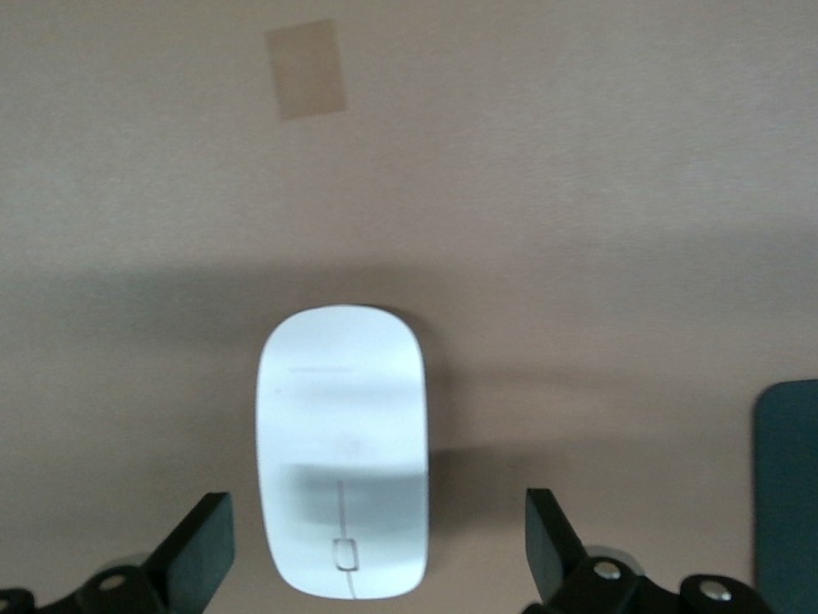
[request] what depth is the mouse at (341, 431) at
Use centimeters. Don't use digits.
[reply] seventeen centimetres
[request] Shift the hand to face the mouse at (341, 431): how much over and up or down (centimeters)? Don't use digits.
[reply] left by one centimetre / up by two centimetres
